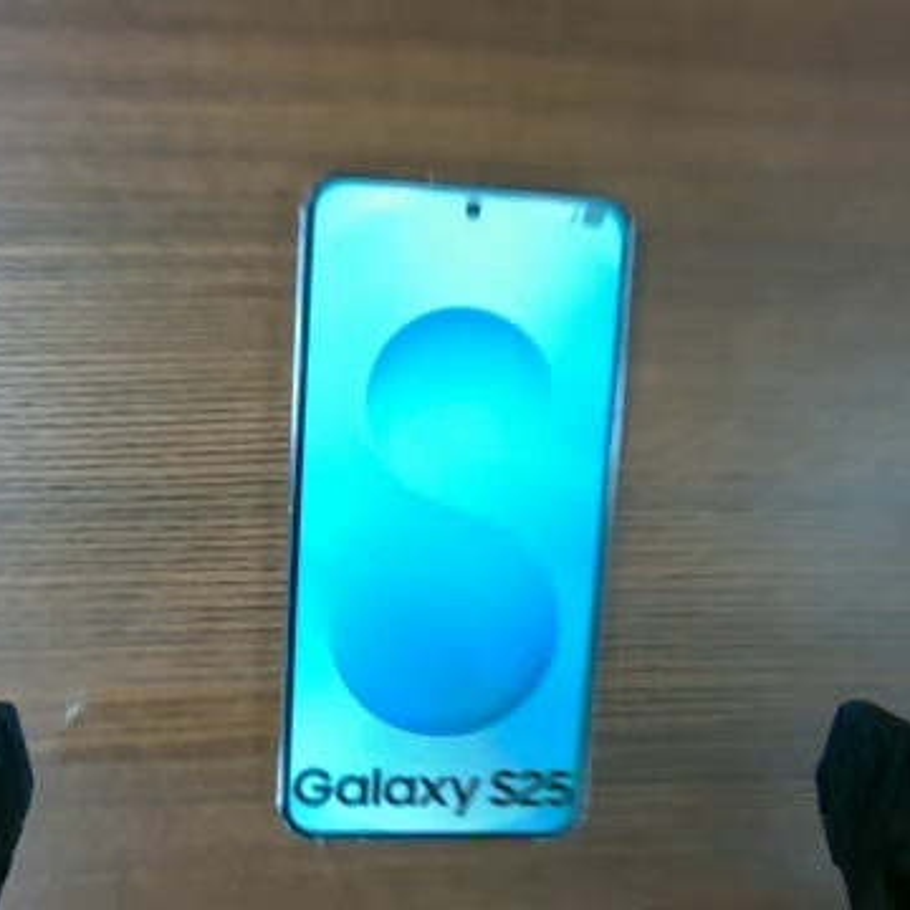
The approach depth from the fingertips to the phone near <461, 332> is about 10.0cm.
